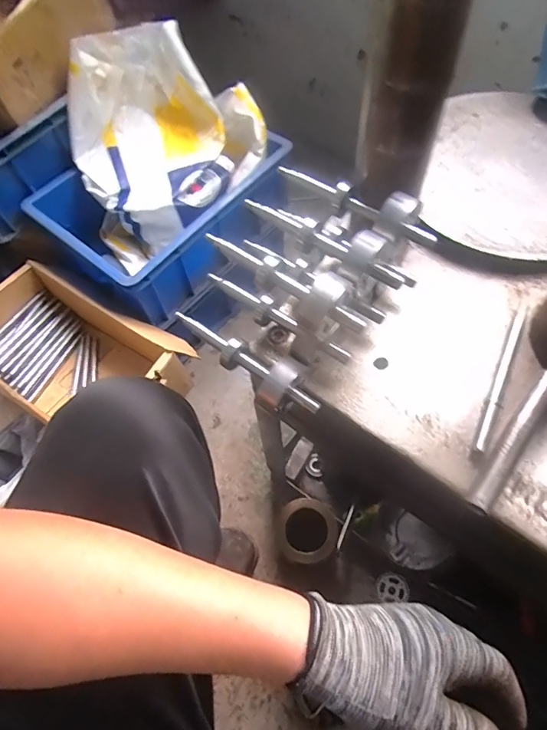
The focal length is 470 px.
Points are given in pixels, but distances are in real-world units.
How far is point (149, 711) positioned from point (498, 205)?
0.572 meters

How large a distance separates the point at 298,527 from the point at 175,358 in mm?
307

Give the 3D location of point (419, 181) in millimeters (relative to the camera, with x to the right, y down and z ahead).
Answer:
(130, -164, 415)

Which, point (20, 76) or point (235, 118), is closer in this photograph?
point (20, 76)

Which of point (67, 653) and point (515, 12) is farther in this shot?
point (515, 12)

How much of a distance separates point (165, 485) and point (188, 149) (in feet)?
2.155

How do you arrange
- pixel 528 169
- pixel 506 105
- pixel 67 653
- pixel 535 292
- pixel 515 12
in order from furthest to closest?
pixel 515 12 > pixel 506 105 > pixel 528 169 > pixel 535 292 > pixel 67 653

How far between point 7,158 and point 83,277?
0.772 ft

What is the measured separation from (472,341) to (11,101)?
0.739 metres

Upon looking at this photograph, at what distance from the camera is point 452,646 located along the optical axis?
11.92 inches

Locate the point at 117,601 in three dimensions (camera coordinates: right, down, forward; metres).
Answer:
(-0.097, 0.147, 0.290)

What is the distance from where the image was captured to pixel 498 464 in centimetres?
36.9

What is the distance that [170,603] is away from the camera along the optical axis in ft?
0.958

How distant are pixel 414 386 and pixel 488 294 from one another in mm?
131

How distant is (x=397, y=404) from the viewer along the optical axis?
0.417 metres

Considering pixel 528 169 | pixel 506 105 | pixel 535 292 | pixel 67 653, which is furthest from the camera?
pixel 506 105

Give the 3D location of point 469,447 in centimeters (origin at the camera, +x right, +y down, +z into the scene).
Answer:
(16.4, 6.9, 39.0)

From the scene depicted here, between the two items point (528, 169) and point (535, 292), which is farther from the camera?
point (528, 169)

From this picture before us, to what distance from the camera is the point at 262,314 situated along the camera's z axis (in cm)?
42.8

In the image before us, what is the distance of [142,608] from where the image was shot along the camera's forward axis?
28.9 centimetres

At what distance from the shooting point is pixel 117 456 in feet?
1.182

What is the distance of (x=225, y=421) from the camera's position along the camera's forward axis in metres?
0.888

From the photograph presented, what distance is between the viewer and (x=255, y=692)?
68.4 centimetres
